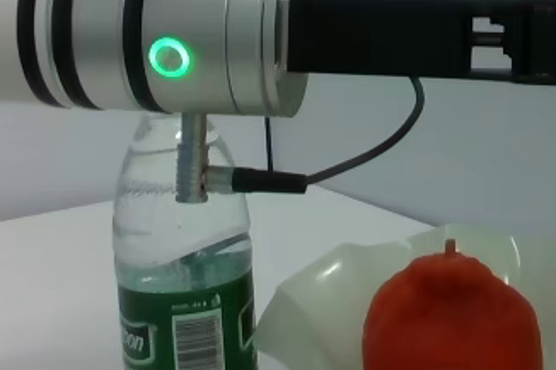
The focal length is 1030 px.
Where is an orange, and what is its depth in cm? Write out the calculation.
Pixel: (451, 326)
Edges: (365, 317), (537, 325)
Apparent size = √((537 − 365)² + (325 − 317)²) = 172 px
Physical size ≈ 8.2 cm
Depth = focal length × physical size ÷ apparent size = 1030 × 8.2 ÷ 172 = 49.1 cm
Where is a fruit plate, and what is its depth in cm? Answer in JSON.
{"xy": [321, 326], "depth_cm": 51.9}
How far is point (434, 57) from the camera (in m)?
0.328
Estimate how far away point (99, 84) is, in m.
0.341
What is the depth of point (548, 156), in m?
0.694
